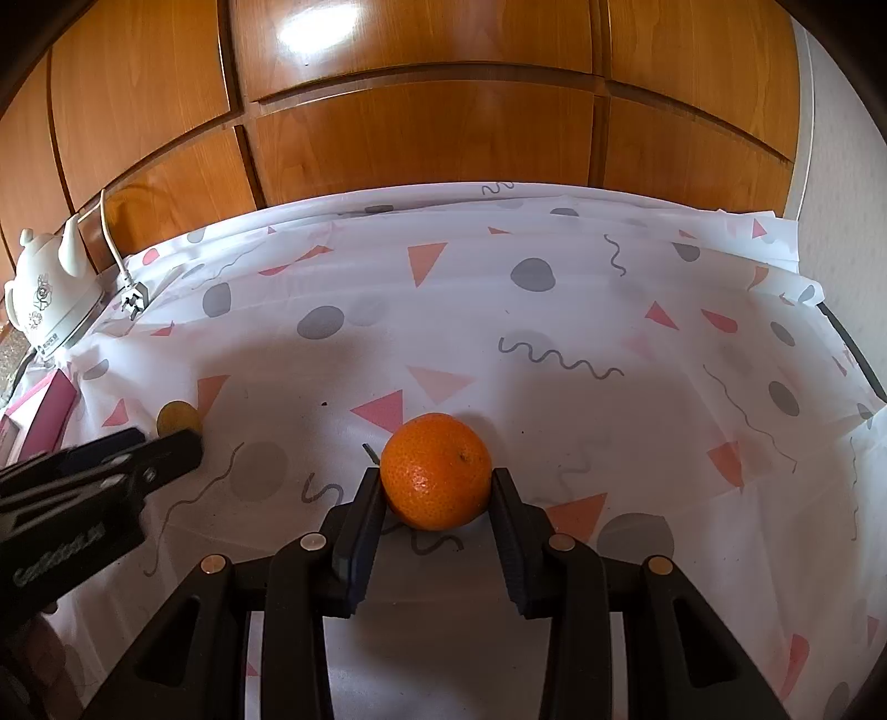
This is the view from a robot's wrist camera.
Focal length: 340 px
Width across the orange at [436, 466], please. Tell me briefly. Best guess: 3.5 cm.
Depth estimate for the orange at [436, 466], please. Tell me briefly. Close to 9.9 cm.
